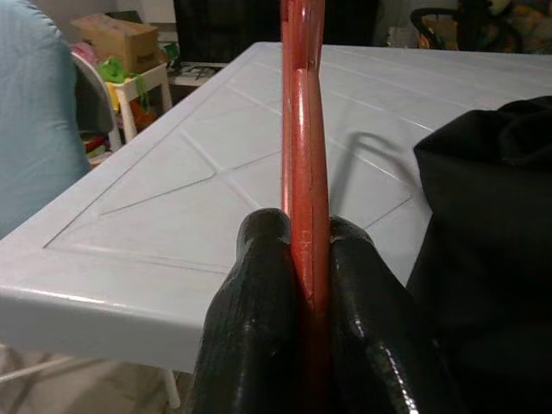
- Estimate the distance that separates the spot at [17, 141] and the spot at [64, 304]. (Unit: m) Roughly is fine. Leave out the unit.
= 0.62
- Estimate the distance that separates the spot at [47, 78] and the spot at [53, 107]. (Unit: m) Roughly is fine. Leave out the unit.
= 0.05
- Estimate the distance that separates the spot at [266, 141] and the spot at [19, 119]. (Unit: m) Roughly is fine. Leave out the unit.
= 0.55
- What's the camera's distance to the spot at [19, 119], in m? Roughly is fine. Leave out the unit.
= 0.63
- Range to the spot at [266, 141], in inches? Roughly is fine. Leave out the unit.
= 13
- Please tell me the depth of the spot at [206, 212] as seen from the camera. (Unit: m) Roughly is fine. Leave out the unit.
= 0.23
